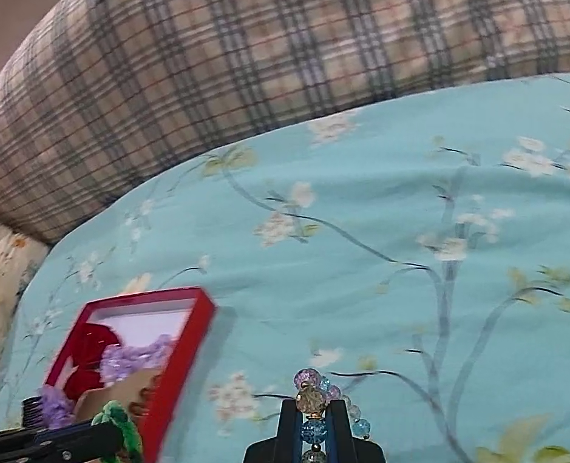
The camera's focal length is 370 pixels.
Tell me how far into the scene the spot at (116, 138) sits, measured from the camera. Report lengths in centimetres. ~52.0 centimetres
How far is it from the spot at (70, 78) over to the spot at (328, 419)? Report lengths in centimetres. ~56.4 centimetres
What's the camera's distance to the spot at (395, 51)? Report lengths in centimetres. ~41.2 centimetres
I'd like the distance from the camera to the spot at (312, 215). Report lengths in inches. ~14.5 inches
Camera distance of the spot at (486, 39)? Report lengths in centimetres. ~38.1 centimetres
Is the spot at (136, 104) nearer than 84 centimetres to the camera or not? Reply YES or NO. YES
